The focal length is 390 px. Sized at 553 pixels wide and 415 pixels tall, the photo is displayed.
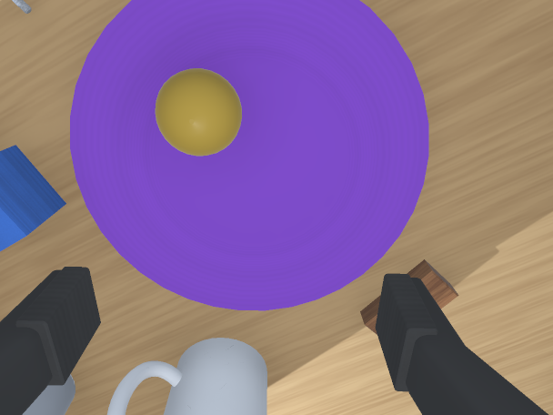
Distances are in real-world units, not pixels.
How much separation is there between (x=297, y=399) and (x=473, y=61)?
273 mm

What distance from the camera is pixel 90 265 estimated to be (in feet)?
0.860

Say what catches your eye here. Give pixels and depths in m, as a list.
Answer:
- plate (289, 156): 0.230 m
- ball (198, 112): 0.176 m
- block (16, 198): 0.210 m

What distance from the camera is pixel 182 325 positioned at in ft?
0.931

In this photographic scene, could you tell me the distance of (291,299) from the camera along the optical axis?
25.9 cm

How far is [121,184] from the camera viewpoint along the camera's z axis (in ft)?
0.749

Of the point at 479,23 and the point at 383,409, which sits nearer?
the point at 479,23

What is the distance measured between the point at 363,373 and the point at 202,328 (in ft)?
0.432

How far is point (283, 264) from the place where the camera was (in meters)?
0.254

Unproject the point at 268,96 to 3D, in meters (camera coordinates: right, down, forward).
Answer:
(-0.004, -0.062, 0.216)

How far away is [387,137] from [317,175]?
0.045m

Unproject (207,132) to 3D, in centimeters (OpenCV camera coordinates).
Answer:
(-3.2, -3.5, 18.1)

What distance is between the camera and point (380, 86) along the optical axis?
0.681ft

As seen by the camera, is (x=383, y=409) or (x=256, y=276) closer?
(x=256, y=276)

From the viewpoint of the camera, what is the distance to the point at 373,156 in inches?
8.89

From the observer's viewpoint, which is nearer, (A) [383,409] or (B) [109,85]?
(B) [109,85]

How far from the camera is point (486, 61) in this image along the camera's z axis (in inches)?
8.44

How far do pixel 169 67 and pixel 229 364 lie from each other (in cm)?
19.3
